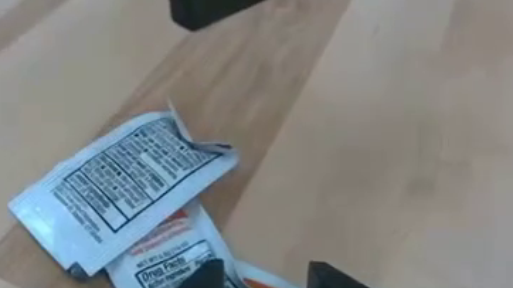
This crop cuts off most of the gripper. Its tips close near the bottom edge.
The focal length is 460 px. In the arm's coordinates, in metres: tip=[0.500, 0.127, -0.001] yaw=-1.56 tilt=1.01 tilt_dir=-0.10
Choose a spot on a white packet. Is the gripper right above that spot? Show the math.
White packet: at (114, 190)
Where the gripper would land: (263, 286)
Offset right in the picture: about -0.039 m
Offset up in the picture: about 0.021 m
Picture right, in the arm's axes = (cos(yaw), sin(yaw)) = (cos(-1.56), sin(-1.56)) = (0.011, -1.000)
Picture up, in the arm's axes = (-sin(yaw), cos(yaw)) = (1.000, 0.011)
Move = offset right * picture right + offset up * picture up = -0.039 * (0.011, -1.000) + 0.021 * (1.000, 0.011) = (0.021, 0.039) m
New position = tip + move = (0.500, 0.127) + (0.021, 0.039) = (0.521, 0.166) m
Length of the move = sqrt(0.021^2 + 0.039^2) = 0.044 m
Lined up (within 0.02 m)? 0.044 >= 0.02, so no
